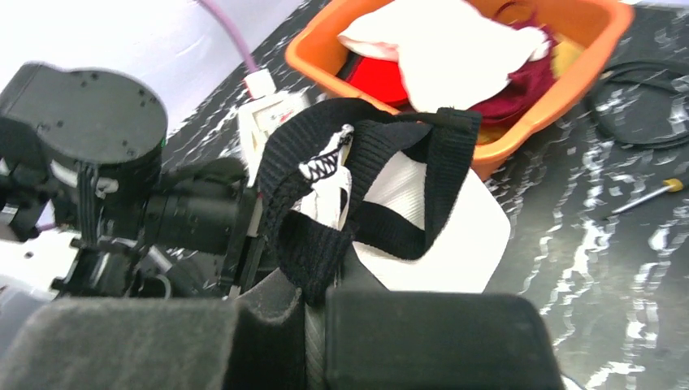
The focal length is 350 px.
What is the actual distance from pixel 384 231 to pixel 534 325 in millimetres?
122

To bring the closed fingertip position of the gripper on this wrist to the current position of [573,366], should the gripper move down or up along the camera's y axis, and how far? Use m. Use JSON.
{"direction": "down", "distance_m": 0.139}

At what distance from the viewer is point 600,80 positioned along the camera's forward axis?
1.552 feet

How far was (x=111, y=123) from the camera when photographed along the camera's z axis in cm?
17.0

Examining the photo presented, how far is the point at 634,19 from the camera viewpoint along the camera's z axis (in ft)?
1.67

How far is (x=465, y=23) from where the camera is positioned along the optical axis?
467 mm

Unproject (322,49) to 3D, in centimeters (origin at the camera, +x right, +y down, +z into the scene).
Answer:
(-3.6, -23.8, 56.3)

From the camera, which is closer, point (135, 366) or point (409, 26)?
point (135, 366)

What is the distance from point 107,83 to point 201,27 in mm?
592

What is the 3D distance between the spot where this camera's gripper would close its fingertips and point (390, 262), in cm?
3.4

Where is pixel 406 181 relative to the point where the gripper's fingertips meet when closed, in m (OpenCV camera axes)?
(0.036, -0.025, 0.010)

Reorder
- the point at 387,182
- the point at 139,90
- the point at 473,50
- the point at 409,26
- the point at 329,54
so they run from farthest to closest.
the point at 329,54 > the point at 409,26 > the point at 473,50 > the point at 139,90 > the point at 387,182

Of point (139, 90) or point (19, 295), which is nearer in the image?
point (139, 90)

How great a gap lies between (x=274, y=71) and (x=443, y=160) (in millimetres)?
626

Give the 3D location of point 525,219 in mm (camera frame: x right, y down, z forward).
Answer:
(210, 25, 409)

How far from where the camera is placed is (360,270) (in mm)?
98

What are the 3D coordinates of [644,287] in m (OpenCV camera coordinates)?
(0.294, 0.087, 0.342)

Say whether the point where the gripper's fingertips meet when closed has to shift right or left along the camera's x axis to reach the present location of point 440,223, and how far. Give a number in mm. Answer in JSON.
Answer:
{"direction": "right", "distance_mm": 52}

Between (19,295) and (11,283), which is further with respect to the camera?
(19,295)

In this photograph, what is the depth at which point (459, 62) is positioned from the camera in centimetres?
44.9

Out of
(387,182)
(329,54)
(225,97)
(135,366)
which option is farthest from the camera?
(225,97)

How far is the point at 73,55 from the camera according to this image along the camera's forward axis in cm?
54.7

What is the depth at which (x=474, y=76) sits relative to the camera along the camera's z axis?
43.5cm

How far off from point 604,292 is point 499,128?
20.7cm

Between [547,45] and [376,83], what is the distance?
218 mm

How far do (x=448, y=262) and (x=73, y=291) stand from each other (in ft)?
1.28

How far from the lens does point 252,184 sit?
245 millimetres
